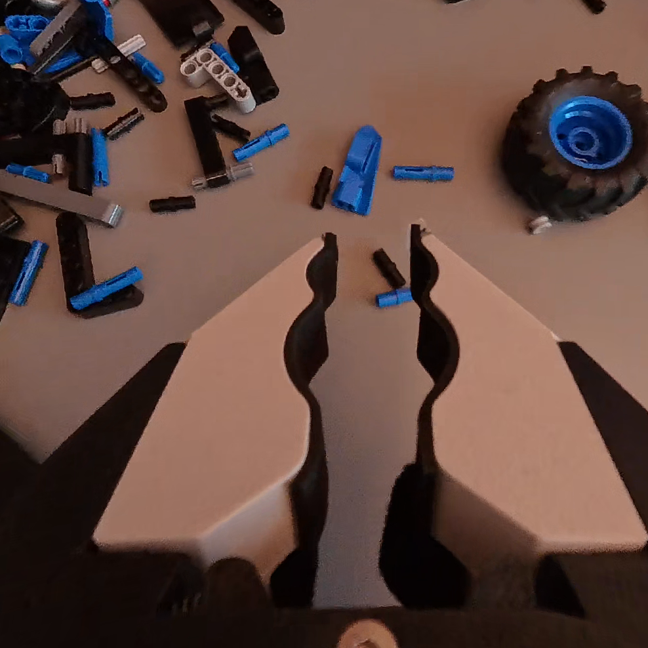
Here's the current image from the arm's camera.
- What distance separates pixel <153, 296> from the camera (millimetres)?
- It's about 201 mm away.
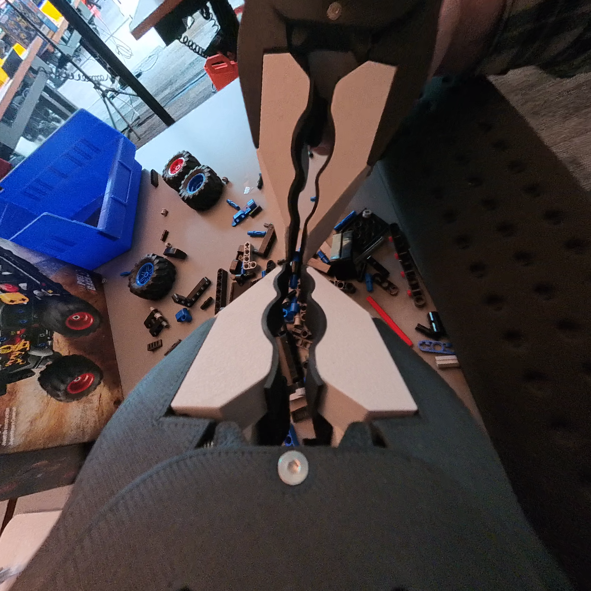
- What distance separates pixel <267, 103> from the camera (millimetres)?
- It's about 125 mm away.
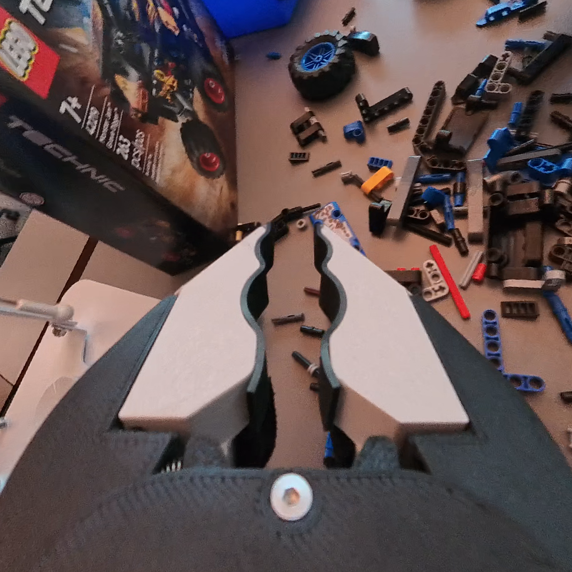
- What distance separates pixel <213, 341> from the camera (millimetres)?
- It's about 82 mm away.
